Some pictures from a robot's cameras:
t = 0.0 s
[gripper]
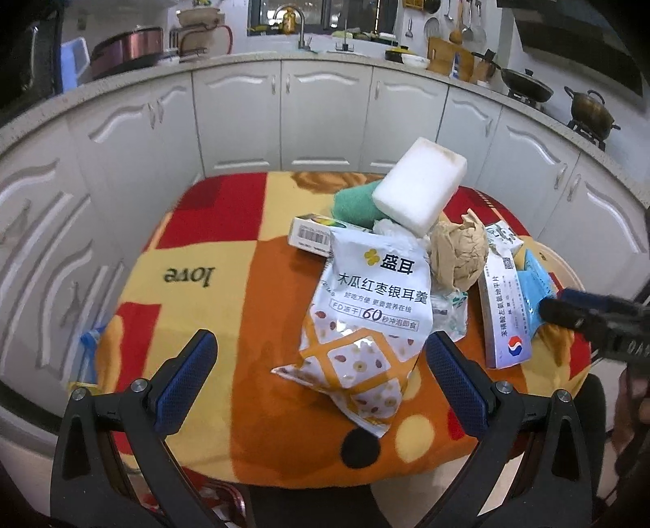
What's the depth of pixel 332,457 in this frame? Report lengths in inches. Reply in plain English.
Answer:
About 5.0 inches.
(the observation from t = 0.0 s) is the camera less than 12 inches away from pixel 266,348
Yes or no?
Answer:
yes
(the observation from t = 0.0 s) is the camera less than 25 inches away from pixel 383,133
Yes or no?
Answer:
no
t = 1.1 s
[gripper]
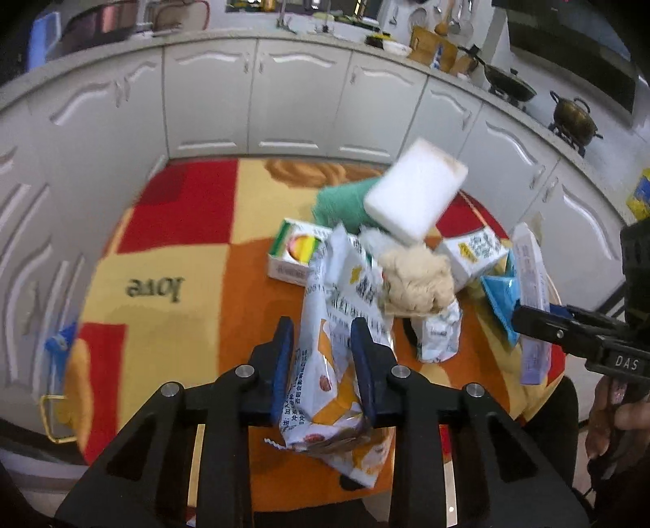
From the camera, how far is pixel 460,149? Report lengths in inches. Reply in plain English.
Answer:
Approximately 37.4 inches.
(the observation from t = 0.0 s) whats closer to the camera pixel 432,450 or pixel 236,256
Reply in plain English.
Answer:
Pixel 432,450 is nearer the lens.
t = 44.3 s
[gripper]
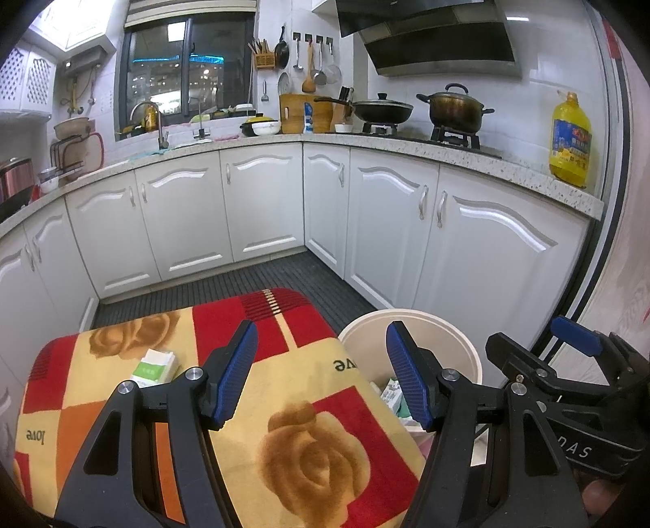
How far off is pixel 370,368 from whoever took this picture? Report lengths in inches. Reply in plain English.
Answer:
It's about 21.1 inches away.
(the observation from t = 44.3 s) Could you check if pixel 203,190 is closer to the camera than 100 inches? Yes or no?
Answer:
yes
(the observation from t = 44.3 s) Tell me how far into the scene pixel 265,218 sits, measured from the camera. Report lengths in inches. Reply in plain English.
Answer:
Maybe 55.2 inches.
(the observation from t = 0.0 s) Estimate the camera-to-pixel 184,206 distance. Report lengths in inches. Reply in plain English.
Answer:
Somewhere near 12.2 inches.
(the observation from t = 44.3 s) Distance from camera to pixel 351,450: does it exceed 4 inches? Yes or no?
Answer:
yes
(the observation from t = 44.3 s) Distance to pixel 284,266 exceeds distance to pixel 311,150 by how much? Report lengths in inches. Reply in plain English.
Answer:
10.6 inches farther.
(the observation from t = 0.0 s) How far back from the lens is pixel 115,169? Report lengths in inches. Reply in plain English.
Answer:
Estimated at 19.4 inches.
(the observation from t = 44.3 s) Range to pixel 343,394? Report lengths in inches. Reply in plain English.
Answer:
It's about 10.1 inches away.
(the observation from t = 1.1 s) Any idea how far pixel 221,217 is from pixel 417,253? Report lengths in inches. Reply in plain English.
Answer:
8.0 inches
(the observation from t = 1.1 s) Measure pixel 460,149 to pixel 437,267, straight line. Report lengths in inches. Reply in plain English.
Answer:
Just about 44.3 inches.
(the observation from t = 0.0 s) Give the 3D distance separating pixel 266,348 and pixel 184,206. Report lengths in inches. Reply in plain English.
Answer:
Somewhere around 9.8 inches.
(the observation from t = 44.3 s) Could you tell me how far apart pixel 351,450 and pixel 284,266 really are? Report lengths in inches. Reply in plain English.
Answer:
About 52.3 inches apart.
